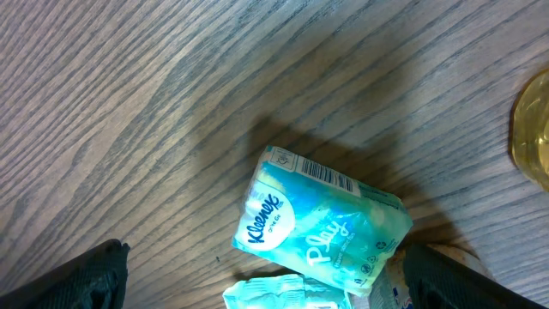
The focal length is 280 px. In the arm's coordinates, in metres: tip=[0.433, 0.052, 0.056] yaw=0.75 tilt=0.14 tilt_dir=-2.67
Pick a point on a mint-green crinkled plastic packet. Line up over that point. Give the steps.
Mint-green crinkled plastic packet: at (322, 224)
Where the gripper would land: (282, 201)
Gap right in the picture ~ 0.019 m
Gap up in the picture ~ -0.011 m
Picture right, in the arm's axes = (cos(yaw), sin(yaw)) = (cos(0.75), sin(0.75)) = (0.732, 0.682)
Picture up, in the arm's axes = (-sin(yaw), cos(yaw)) = (-0.682, 0.732)
Move = gap right * picture right + gap up * picture up = 0.019 * (0.732, 0.682) + (-0.011) * (-0.682, 0.732) = (0.021, 0.005) m
New position = tip + move = (0.433, 0.052) + (0.021, 0.005) = (0.454, 0.057) m
Distance to move = sqrt(0.021**2 + 0.005**2) = 0.022 m
Already lined up (within 0.02 m)? 0.022 >= 0.02, so no
